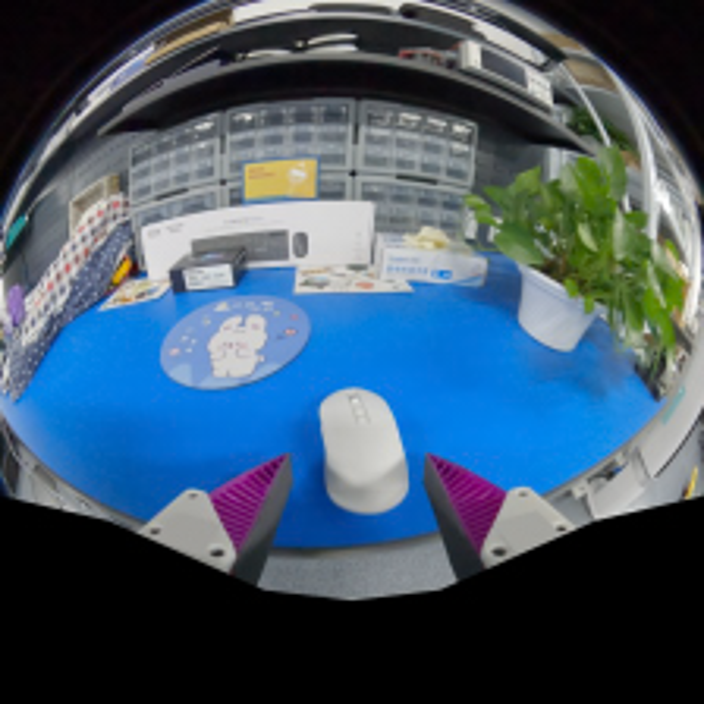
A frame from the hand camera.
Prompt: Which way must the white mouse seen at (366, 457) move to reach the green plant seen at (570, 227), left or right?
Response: right

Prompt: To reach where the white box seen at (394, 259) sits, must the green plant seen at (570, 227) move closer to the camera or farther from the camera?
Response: farther

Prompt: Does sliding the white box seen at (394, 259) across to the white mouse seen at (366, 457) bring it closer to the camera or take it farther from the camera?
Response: closer

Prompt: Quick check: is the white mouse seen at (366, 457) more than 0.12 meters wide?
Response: no

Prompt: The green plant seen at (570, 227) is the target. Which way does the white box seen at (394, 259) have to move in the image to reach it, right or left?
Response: right

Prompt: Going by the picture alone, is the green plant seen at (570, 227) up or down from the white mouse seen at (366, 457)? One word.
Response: up

